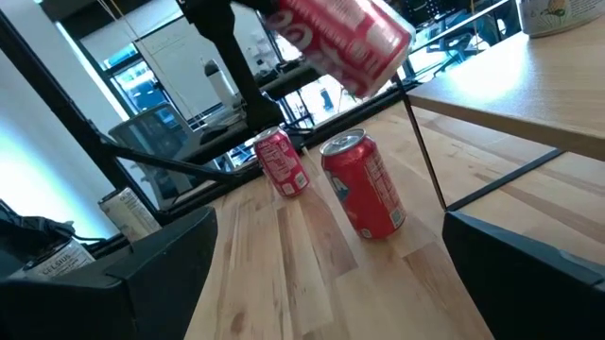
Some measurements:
what depth is the point at x=316, y=49 at

Approximately 22.6 centimetres

what depth is the point at x=68, y=235 at

Approximately 39.0 centimetres

what depth is the point at x=559, y=16 at

Approximately 23.9 centimetres

what depth is the point at x=46, y=223 at

Approximately 39.1 centimetres

what depth is the point at x=133, y=250 at

Approximately 7.1 centimetres

what depth is the point at x=290, y=25 at

Approximately 22.4 centimetres

